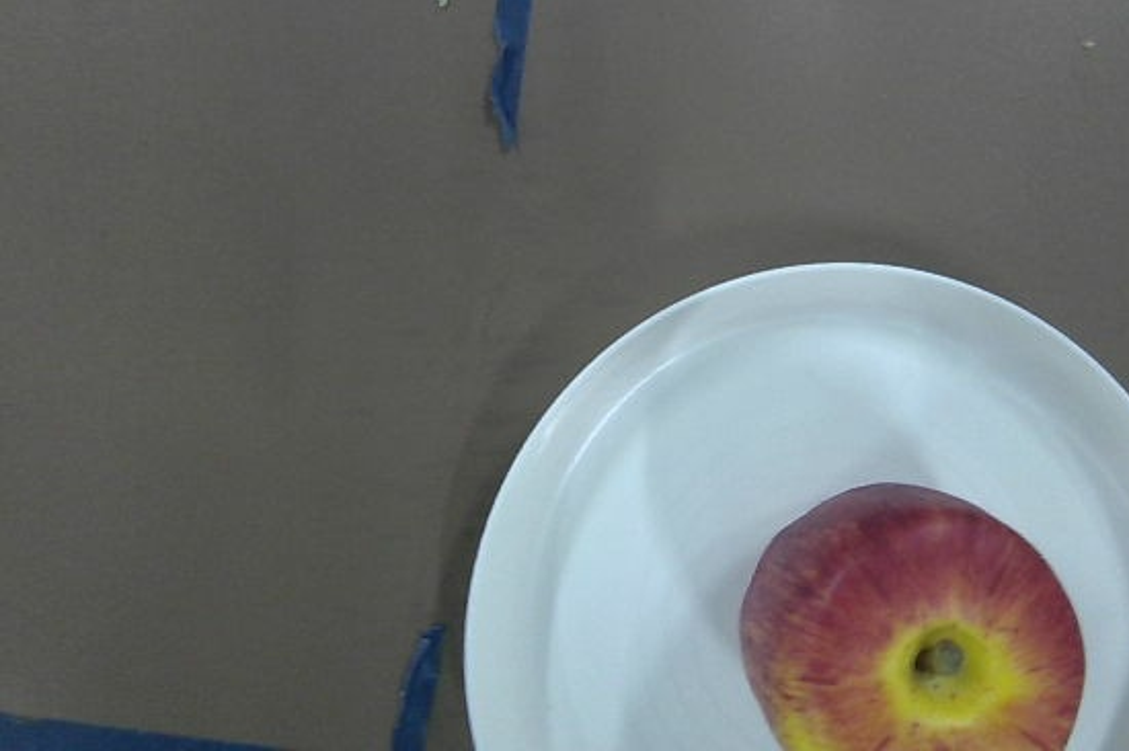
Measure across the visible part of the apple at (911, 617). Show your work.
Physical size: about 7.2 cm
Edges: (742, 617), (1074, 617)
Size in pixels = 1074 - 742 = 332 px
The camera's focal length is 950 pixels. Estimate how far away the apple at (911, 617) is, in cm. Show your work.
Distance = focal length * physical size / size in pixels = 950 * 7.2 / 332 = 20.6 cm
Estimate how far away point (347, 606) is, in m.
0.253
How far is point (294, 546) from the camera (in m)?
0.254
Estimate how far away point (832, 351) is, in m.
0.251
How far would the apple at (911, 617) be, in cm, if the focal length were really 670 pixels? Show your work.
Distance = focal length * physical size / size in pixels = 670 * 7.2 / 332 = 14.5 cm
